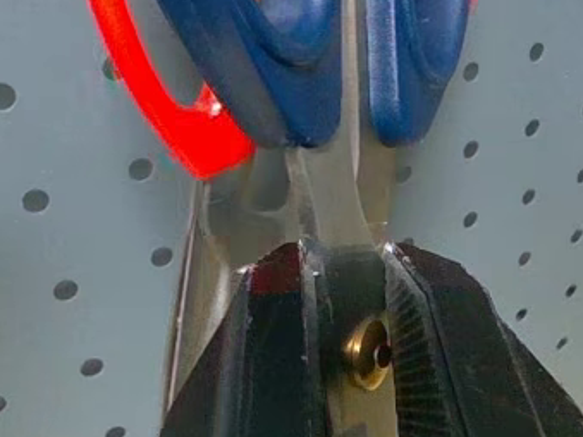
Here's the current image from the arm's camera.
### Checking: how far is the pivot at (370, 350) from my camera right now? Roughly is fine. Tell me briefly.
Looks like 0.09 m.

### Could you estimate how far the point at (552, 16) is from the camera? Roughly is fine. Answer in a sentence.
I'd say 0.21 m.

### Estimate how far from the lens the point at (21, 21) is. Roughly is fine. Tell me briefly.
About 0.15 m.

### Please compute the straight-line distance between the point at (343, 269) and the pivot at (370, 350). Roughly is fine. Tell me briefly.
0.01 m or so.

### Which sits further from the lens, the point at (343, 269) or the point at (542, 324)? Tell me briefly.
Looks like the point at (542, 324).

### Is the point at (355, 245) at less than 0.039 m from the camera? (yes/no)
No

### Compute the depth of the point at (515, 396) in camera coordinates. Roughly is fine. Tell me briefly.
0.07 m.

